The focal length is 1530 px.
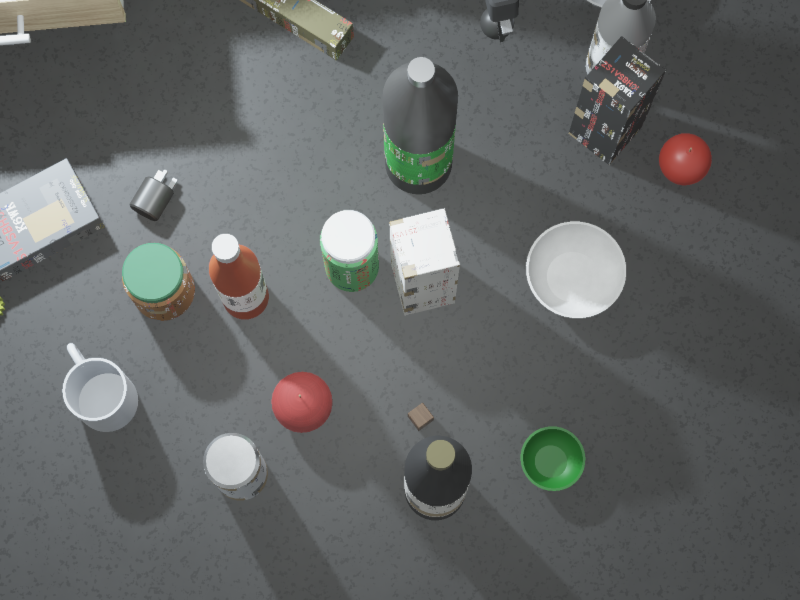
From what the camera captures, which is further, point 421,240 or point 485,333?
point 485,333

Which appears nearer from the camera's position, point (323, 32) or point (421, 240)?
point (421, 240)

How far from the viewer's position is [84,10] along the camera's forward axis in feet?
6.191

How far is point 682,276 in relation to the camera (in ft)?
6.458

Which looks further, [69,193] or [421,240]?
[69,193]

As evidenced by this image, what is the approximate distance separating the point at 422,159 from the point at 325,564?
50.9 centimetres

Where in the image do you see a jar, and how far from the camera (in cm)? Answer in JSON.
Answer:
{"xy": [158, 281], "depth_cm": 186.7}

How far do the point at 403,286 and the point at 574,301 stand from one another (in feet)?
0.826

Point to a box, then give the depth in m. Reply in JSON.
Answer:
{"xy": [424, 261], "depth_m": 1.782}

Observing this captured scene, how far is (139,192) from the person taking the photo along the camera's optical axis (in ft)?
6.449

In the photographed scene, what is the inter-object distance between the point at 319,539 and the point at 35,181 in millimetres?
582

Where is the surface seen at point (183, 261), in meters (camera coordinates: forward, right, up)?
(1.893, -0.267, 0.047)

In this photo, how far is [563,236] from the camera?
1.960 m

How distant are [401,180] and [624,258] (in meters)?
0.300

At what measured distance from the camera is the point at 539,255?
6.413ft

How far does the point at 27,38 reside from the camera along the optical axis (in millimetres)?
1873

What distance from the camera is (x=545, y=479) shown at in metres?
1.898

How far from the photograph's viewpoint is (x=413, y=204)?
1.993 metres

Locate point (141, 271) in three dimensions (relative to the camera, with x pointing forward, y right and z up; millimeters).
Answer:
(1870, -315, 35)
